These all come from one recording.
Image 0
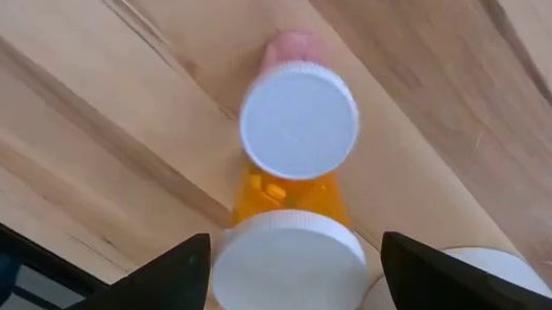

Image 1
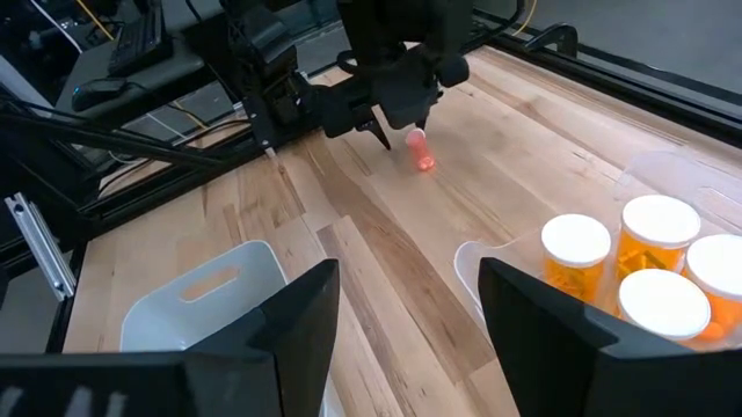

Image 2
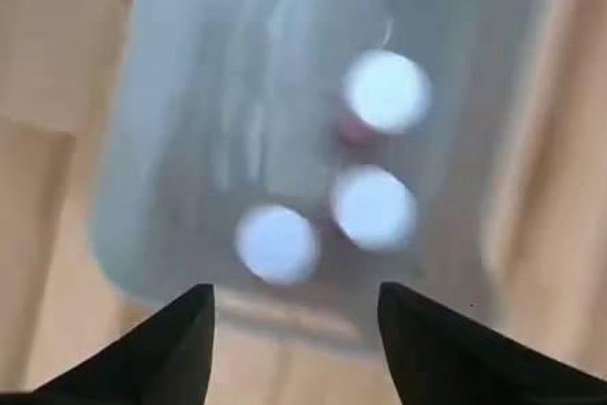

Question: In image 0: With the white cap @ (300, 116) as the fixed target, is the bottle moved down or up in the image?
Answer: Up

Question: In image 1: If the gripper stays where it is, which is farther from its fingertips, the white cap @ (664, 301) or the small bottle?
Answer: The small bottle

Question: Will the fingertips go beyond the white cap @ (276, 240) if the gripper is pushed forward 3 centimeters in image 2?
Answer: No

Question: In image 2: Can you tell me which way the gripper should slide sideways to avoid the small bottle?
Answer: Left

